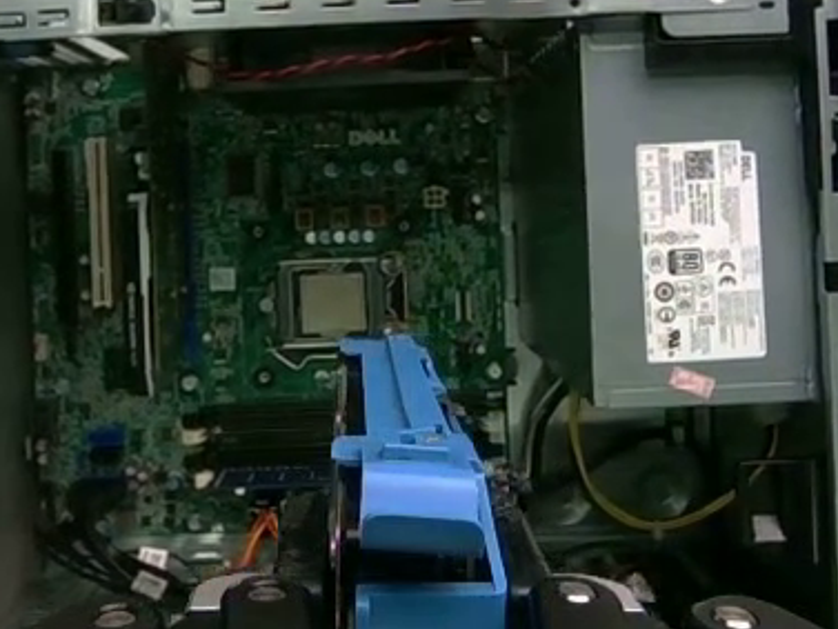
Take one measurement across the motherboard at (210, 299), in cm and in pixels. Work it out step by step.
Physical size ≈ 24.1 cm
Endpoints: (34, 304), (503, 292)
Size in pixels = √((503 − 34)² + (304 − 292)²) = 469 px
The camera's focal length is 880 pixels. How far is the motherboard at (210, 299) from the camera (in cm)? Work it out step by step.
Depth = focal length × physical size ÷ size in pixels = 880 × 24.1 ÷ 469 = 45.2 cm
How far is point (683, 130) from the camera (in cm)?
31.1
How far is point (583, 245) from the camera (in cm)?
31.7
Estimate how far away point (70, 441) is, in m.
0.449
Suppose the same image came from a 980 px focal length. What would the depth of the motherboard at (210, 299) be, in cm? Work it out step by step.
Depth = focal length × physical size ÷ size in pixels = 980 × 24.1 ÷ 469 = 50.4 cm
